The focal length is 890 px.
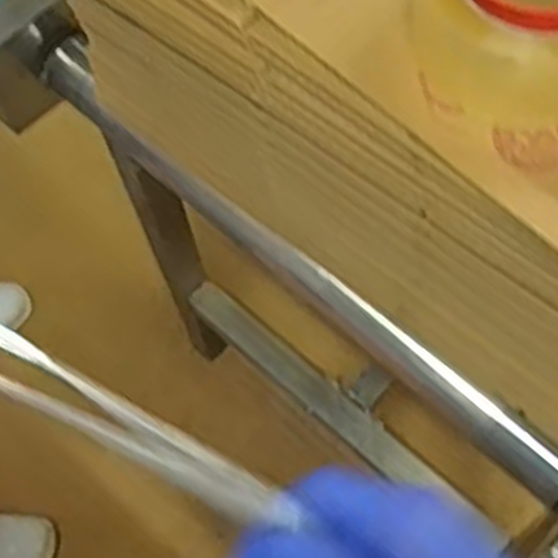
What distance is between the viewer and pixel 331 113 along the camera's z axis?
446 mm

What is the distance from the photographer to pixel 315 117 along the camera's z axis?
0.454m

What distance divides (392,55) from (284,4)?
63 millimetres

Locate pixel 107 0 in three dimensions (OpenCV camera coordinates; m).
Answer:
(-0.099, -0.162, 0.527)

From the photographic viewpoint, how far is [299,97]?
1.495 feet

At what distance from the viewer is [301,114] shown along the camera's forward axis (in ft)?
1.515

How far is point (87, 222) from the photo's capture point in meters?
1.610

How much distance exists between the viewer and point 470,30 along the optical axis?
0.426 metres

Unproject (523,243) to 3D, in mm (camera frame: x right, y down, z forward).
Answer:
(113, -16, 404)

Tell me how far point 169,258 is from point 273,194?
0.634 m

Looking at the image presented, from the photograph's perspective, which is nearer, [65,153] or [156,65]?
[156,65]

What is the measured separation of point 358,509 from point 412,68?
0.726 feet

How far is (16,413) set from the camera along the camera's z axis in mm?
1290

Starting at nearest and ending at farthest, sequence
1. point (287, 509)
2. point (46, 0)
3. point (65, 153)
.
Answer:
point (287, 509) → point (46, 0) → point (65, 153)

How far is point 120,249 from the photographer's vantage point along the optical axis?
1.608 m

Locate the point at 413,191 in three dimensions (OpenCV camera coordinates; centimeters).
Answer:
(6.7, -4.3, 43.8)

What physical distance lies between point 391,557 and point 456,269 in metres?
0.207

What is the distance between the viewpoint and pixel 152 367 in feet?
5.112

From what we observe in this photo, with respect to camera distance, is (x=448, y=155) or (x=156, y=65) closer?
(x=448, y=155)

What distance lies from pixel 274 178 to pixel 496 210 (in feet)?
0.578

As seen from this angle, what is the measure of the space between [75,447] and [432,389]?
1.736 feet

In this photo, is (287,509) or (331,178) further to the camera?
(331,178)

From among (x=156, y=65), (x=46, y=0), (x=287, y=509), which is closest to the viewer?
(x=287, y=509)
